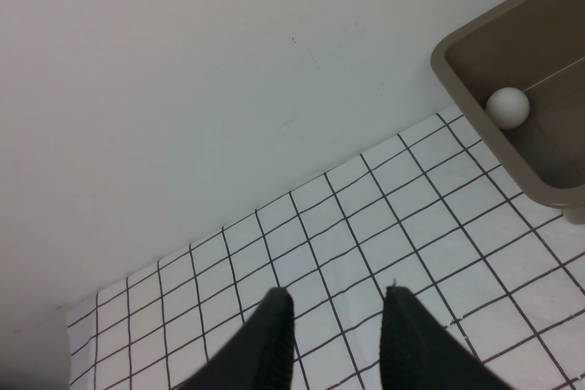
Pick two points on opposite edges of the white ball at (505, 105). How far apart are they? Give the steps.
Real span ≈ 4.0 cm
Edges: (493, 93), (522, 122)
Span in pixels = √((522 - 493)² + (122 - 93)²) = 41 px
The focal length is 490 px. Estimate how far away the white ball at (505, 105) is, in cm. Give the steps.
Depth = focal length × real span / span in pixels = 490 × 4.0 / 41 = 47.8 cm
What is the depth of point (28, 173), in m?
0.49
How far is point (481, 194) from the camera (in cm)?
46.8
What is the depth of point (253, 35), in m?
0.44
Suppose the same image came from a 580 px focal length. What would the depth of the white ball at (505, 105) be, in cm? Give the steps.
Depth = focal length × real span / span in pixels = 580 × 4.0 / 41 = 56.6 cm
